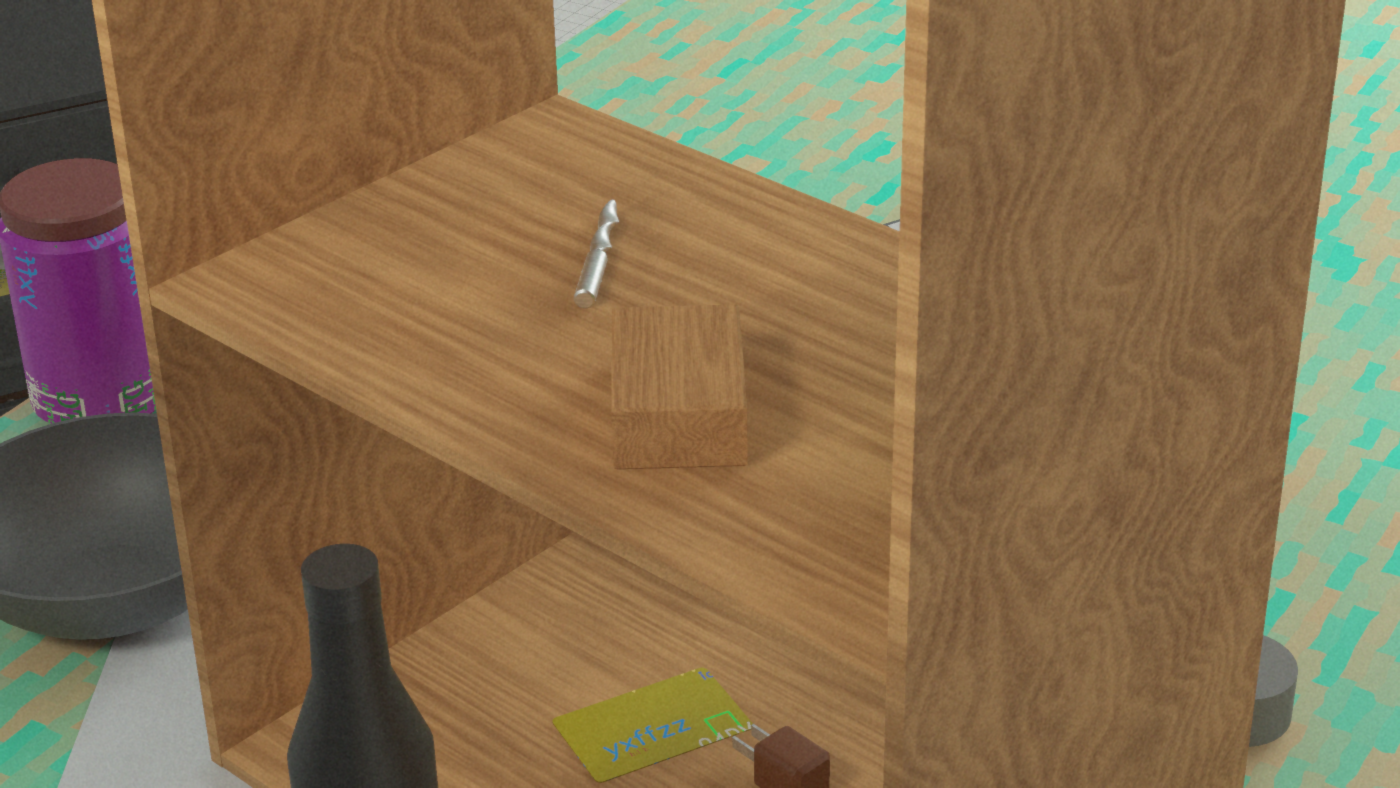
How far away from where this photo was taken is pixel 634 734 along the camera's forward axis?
124.2 centimetres

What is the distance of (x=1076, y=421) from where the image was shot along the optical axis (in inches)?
34.68

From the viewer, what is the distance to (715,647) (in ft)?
4.26

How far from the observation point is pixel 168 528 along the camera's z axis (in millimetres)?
1396

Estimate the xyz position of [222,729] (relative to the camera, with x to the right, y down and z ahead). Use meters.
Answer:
(-0.231, 0.163, 1.230)

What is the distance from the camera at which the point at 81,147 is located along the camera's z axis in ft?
8.33

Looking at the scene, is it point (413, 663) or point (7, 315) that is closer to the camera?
point (413, 663)

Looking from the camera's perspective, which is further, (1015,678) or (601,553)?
(601,553)

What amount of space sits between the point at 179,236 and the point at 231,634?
21.5 centimetres

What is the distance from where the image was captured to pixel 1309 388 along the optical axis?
4.965ft

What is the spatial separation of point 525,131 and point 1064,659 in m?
0.42

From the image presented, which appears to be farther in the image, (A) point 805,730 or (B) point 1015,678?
(A) point 805,730

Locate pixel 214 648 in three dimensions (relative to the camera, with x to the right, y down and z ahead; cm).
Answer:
(-23.1, 12.1, 120.5)

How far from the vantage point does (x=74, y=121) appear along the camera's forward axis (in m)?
2.52

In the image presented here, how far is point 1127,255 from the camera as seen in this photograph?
866 millimetres

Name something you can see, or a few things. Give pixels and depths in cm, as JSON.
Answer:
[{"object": "plug", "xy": [786, 759], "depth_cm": 118.6}]

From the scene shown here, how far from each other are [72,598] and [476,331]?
324 millimetres

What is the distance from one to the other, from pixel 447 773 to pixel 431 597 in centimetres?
12.2
